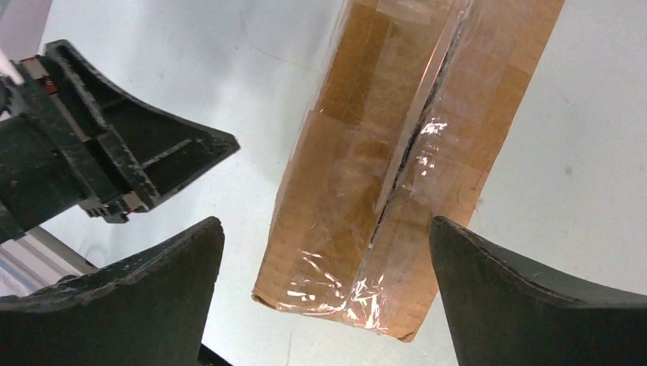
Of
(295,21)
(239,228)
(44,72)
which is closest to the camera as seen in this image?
(44,72)

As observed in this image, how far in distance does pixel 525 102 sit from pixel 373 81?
0.666 feet

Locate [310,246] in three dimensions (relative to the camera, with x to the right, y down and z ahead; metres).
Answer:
(-0.005, 0.026, 0.147)

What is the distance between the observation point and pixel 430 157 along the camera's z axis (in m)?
0.140

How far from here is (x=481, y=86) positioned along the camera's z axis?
13.4cm

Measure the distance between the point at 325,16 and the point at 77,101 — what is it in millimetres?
211

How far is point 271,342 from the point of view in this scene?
1.184ft

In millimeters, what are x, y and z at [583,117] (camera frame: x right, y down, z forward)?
(197, -50, 268)

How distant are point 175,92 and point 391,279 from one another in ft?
1.025

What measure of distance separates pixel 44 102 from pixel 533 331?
0.727ft

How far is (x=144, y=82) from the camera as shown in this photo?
1.244 feet

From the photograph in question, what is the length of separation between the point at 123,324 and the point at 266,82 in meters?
0.290

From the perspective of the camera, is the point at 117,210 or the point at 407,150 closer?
the point at 407,150

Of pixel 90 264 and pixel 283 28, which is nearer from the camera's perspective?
pixel 283 28

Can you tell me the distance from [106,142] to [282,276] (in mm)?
122

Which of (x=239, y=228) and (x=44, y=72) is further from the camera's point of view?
(x=239, y=228)

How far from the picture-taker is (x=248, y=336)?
368 millimetres

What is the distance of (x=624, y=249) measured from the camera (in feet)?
0.876

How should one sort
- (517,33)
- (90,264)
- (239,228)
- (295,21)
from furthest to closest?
(90,264)
(239,228)
(295,21)
(517,33)

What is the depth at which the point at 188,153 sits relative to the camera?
0.233 meters

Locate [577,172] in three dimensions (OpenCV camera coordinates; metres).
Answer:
(0.195, -0.008, 0.272)

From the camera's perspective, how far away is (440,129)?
137 millimetres

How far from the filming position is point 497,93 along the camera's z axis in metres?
0.136
